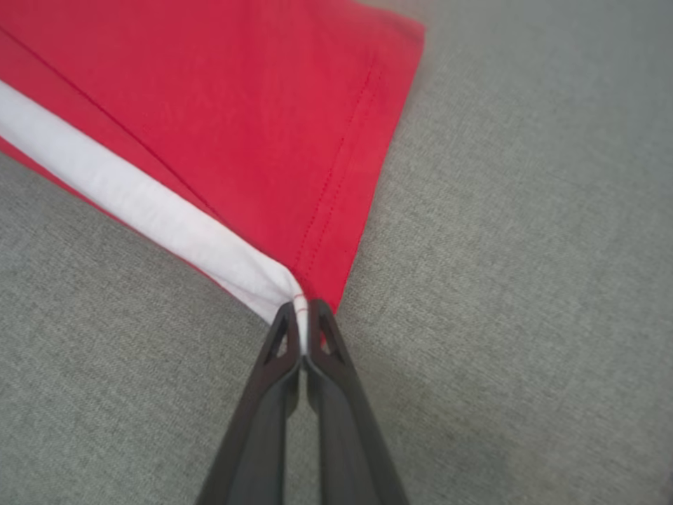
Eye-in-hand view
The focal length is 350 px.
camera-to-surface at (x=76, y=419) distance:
11.2 cm.
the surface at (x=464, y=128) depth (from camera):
15.5 cm.
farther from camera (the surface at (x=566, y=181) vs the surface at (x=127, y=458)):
The surface at (x=566, y=181).
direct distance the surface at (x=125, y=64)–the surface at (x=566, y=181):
19.0 cm.
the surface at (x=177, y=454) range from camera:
11.1 cm.
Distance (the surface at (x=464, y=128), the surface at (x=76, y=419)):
19.1 cm.
